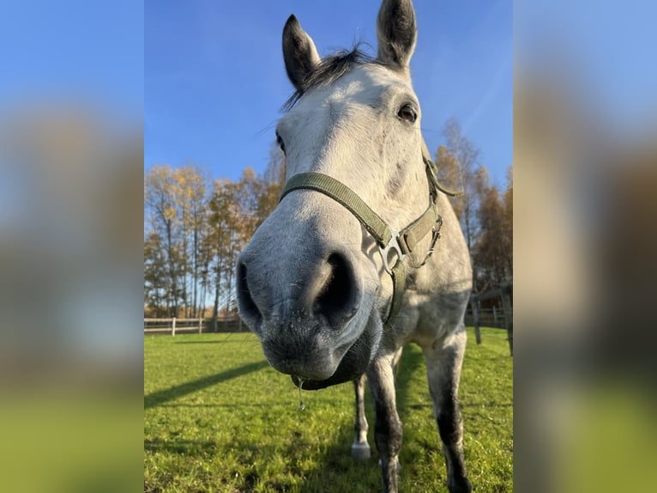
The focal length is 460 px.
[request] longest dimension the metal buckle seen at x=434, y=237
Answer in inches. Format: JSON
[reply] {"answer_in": 2.7}
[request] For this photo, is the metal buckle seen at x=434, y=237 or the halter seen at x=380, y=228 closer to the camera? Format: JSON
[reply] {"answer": "halter"}
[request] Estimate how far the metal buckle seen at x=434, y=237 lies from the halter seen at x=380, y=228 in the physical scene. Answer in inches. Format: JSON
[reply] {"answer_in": 6.2}
